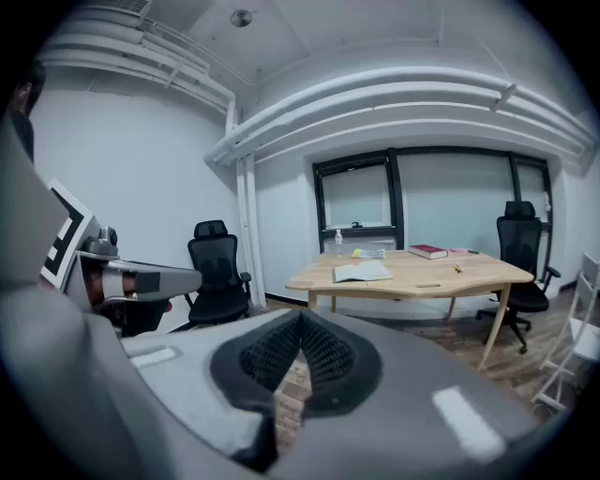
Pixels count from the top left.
* **the point at column 341, row 307 observed depth:** 1.5 m
* **proximity winner the point at column 344, row 197 vs the notebook at column 362, row 272:** the notebook at column 362, row 272
* **distant one of the point at column 201, row 147, the point at column 375, row 275:** the point at column 201, row 147
* **depth of the point at column 282, row 222:** 1.7 m
* **the point at column 401, row 199 distance from lens:** 1.3 m
